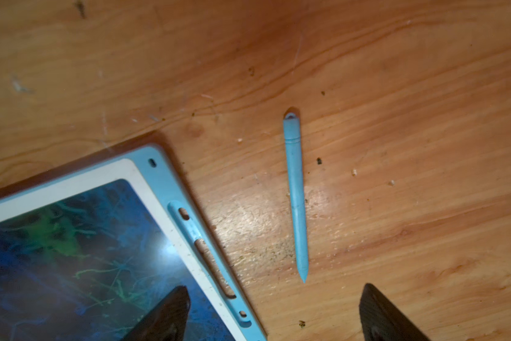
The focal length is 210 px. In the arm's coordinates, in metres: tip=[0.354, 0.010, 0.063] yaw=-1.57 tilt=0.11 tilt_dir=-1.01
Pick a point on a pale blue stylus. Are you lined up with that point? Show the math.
Pale blue stylus: at (292, 135)
Going straight down, the gripper lands at: (270, 228)
Gap right in the image ≈ 0.012 m
Gap up in the image ≈ 0.061 m
Image right, in the arm's axes = (cos(yaw), sin(yaw)) = (cos(-1.57), sin(-1.57)) = (0.001, -1.000)
Image up, in the arm's axes = (-sin(yaw), cos(yaw)) = (1.000, 0.001)
Move = gap right × image right + gap up × image up = 0.012 × (0.001, -1.000) + 0.061 × (1.000, 0.001) = (0.061, -0.012) m
New position = tip + move = (0.354, 0.010) + (0.061, -0.012) = (0.415, -0.002) m
Length of the move = √(0.061² + (-0.012)²) = 0.062 m
Lined up (within 0.02 m)? 0.062 ≥ 0.02, so no
